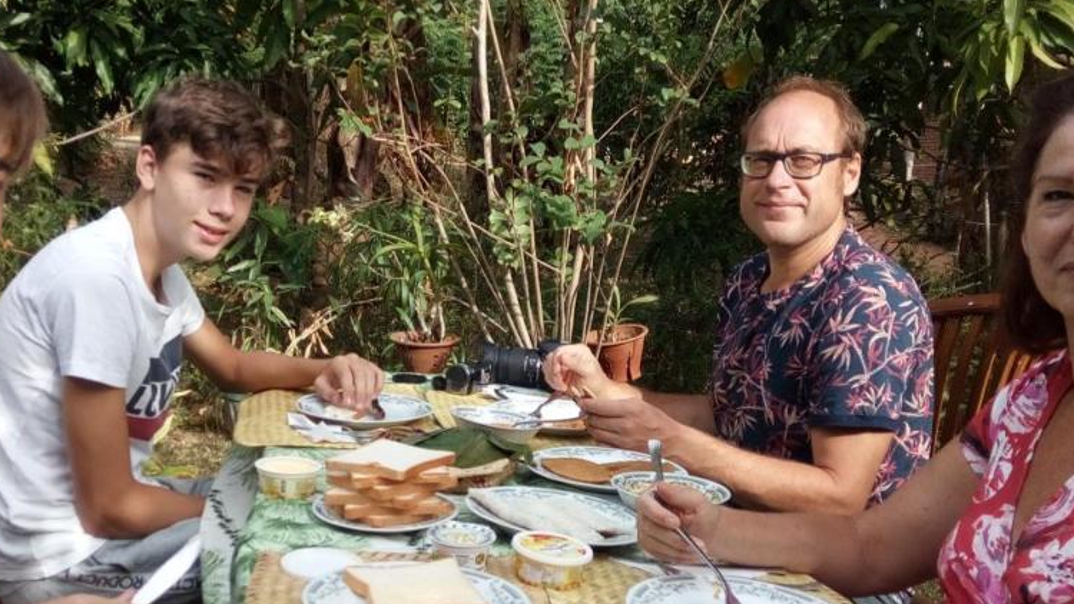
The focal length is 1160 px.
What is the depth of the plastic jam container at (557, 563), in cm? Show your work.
Edges: (511, 545), (591, 561)
True size ≈ 11.0 cm
Size in the image = √((591 − 511)² + (561 − 545)²) = 82 px
Depth = focal length × true size ÷ size in the image = 1160 × 11.0 ÷ 82 = 155.6 cm
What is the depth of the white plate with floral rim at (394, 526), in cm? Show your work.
Edges: (310, 511), (456, 515)
True size ≈ 21.8 cm
Size in the image = √((456 − 310)² + (515 − 511)²) = 146 px
Depth = focal length × true size ÷ size in the image = 1160 × 21.8 ÷ 146 = 173.2 cm
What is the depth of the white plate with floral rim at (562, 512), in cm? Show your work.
Edges: (467, 496), (637, 530)
True size ≈ 27.1 cm
Size in the image = √((637 − 467)² + (530 − 496)²) = 173 px
Depth = focal length × true size ÷ size in the image = 1160 × 27.1 ÷ 173 = 181.7 cm
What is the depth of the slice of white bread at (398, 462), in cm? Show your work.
Edges: (338, 452), (448, 467)
True size ≈ 17.2 cm
Size in the image = √((448 − 338)² + (467 − 452)²) = 111 px
Depth = focal length × true size ÷ size in the image = 1160 × 17.2 ÷ 111 = 179.7 cm
